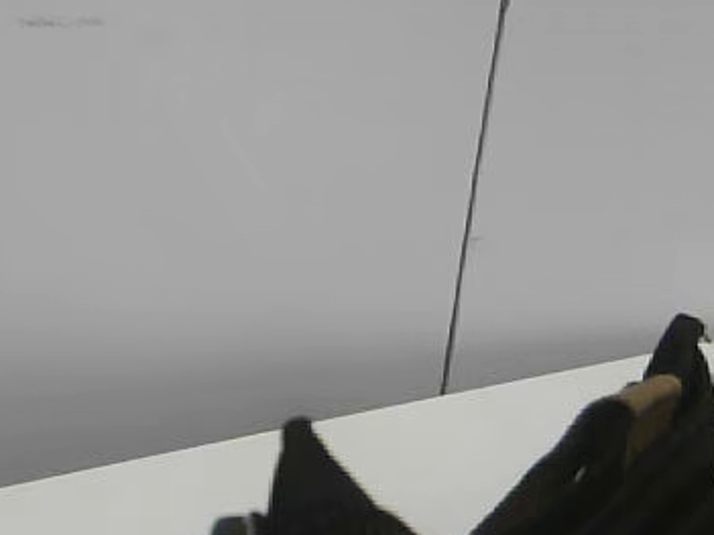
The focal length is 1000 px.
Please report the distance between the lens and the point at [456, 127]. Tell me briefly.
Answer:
63.8cm.
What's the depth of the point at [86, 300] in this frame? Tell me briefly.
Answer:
Somewhere near 57.5cm.
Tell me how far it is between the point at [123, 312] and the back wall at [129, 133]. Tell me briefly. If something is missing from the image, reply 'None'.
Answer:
Around 10.9cm, point to point.
